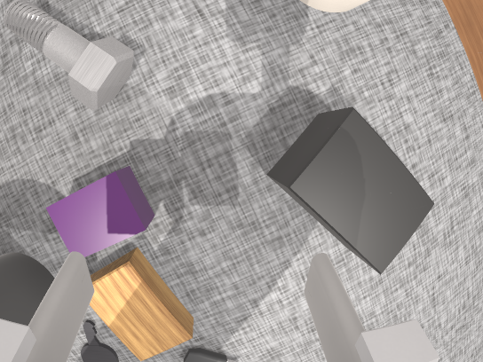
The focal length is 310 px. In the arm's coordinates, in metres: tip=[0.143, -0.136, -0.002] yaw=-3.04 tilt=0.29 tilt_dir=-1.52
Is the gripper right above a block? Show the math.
Block: pixel (102, 213)
Where the gripper would land: (200, 223)
Offset right in the image ≈ -0.045 m
Offset up in the image ≈ 0.012 m
Image right, in the arm's axes = (cos(yaw), sin(yaw)) = (cos(-3.04), sin(-3.04)) = (-0.995, -0.101)
Image up, in the arm's axes = (-sin(yaw), cos(yaw)) = (0.101, -0.995)
Move = offset right × image right + offset up × image up = -0.045 × (-0.995, -0.101) + 0.012 × (0.101, -0.995) = (0.046, -0.007) m
Goal = tip + move = (0.143, -0.136) + (0.046, -0.007) = (0.189, -0.143) m
Distance to move = √(0.046² + (-0.007)²) = 0.047 m
Lined up (within 0.02 m)? 0.047 ≥ 0.02, so no
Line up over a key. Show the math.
Key: pixel (98, 352)
Where the gripper would land: (200, 223)
Offset right in the image ≈ -0.069 m
Offset up in the image ≈ -0.094 m
Image right, in the arm's axes = (cos(yaw), sin(yaw)) = (cos(-3.04), sin(-3.04)) = (-0.995, -0.101)
Image up, in the arm's axes = (-sin(yaw), cos(yaw)) = (0.101, -0.995)
Move = offset right × image right + offset up × image up = -0.069 × (-0.995, -0.101) + (-0.094) × (0.101, -0.995) = (0.059, 0.100) m
Goal = tip + move = (0.143, -0.136) + (0.059, 0.100) = (0.202, -0.036) m
Distance to move = √(0.059² + 0.100²) = 0.116 m
Lined up before the move (within 0.02 m)? 0.116 ≥ 0.02, so no
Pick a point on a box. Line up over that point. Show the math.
Box: pixel (353, 186)
Where the gripper would land: (200, 223)
Offset right in the image ≈ 0.066 m
Offset up in the image ≈ 0.025 m
Image right, in the arm's axes = (cos(yaw), sin(yaw)) = (cos(-3.04), sin(-3.04)) = (-0.995, -0.101)
Image up, in the arm's axes = (-sin(yaw), cos(yaw)) = (0.101, -0.995)
Move = offset right × image right + offset up × image up = 0.066 × (-0.995, -0.101) + 0.025 × (0.101, -0.995) = (-0.063, -0.032) m
Goal = tip + move = (0.143, -0.136) + (-0.063, -0.032) = (0.080, -0.168) m
Distance to move = √((-0.063)² + (-0.032)²) = 0.071 m
Lined up before the move (within 0.02 m)? 0.071 ≥ 0.02, so no
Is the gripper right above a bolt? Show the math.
Bolt: pixel (67, 49)
Where the gripper would land: (200, 223)
Offset right in the image ≈ -0.064 m
Offset up in the image ≈ 0.090 m
Image right, in the arm's axes = (cos(yaw), sin(yaw)) = (cos(-3.04), sin(-3.04)) = (-0.995, -0.101)
Image up, in the arm's axes = (-sin(yaw), cos(yaw)) = (0.101, -0.995)
Move = offset right × image right + offset up × image up = -0.064 × (-0.995, -0.101) + 0.090 × (0.101, -0.995) = (0.073, -0.083) m
Goal = tip + move = (0.143, -0.136) + (0.073, -0.083) = (0.216, -0.219) m
Distance to move = √(0.073² + (-0.083)²) = 0.111 m
Lined up (within 0.02 m)? 0.111 ≥ 0.02, so no
